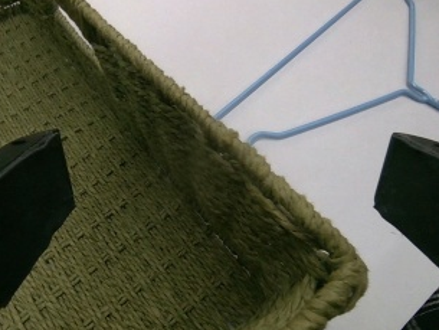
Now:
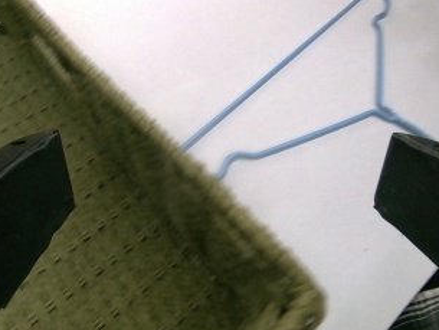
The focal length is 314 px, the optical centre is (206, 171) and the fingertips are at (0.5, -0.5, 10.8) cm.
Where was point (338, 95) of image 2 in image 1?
[366, 74]
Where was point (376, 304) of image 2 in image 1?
[402, 290]
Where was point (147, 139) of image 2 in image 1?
[177, 107]
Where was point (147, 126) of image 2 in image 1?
[179, 91]
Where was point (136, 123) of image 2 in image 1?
[166, 89]
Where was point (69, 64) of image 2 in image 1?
[96, 31]
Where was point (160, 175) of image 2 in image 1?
[186, 147]
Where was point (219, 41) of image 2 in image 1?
[241, 18]
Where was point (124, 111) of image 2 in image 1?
[154, 77]
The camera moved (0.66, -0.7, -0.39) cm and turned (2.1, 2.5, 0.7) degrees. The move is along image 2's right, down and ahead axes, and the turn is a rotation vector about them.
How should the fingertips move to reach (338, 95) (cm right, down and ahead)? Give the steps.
Match in image 1: (366, 74)
Lens distortion: small
Without the rotation = (366, 74) rotated by (-2.1, -2.5, -0.7) degrees = (346, 87)
Parallax in x = 346 - 338 = 8 px, too small to triangulate
Depth by eye ≈ 30.0 cm
Right of the camera ≈ 12.8 cm
Down from the camera ≈ -7.3 cm
From the fingertips = (right, down, depth) - fingertips = (12.8, -7.3, 30.0) - (0.5, -0.5, 10.8) = (12.3, -6.8, 19.2) cm
If I closed now, would that point be between the fingertips? no
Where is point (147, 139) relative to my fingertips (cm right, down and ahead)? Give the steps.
Match in image 1: (177, 107)
Lens distortion: small
Without the rotation = (177, 107) rotated by (-2.1, -2.5, -0.7) degrees = (163, 119)
Parallax in y = 119 - 139 = -20 px
Pixels from centre = 119 - 171 = -52 px
Depth = (focal length × move down - pixels from centre × move ahead) / parallax = (314 × (-0.7) - (-52) × (-0.39)) / (-20) = (-219.8 - 20.28) / (-20) = -240.08 / (-20) = 12.0 cm
Right of the camera = (x - centre x) × depth / focal length = (147 - 206) × 12.0 / 314 = -2.3 cm
Down from the camera = (y - centre y) × depth / focal length = (139 - 171) × 12.0 / 314 = -1.2 cm
From the fingertips = (right, down, depth) - fingertips = (-2.3, -1.2, 12.0) - (0.5, -0.5, 10.8) = (-2.8, -0.7, 1.2) cm
If I closed now, would that point be between the fingertips? maybe
